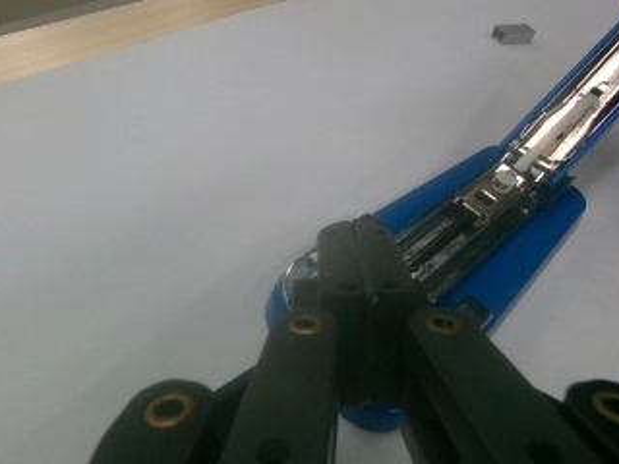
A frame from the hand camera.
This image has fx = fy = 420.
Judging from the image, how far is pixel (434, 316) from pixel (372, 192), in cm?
Approximately 10.9 cm.
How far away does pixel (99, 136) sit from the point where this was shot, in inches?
It's 7.4 in away.
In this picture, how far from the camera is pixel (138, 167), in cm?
Pixel (138, 167) sits about 17.8 cm away.
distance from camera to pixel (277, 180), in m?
Looks like 0.178 m.
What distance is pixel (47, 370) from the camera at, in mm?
Around 121 mm.
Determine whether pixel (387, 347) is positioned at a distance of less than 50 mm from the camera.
No.
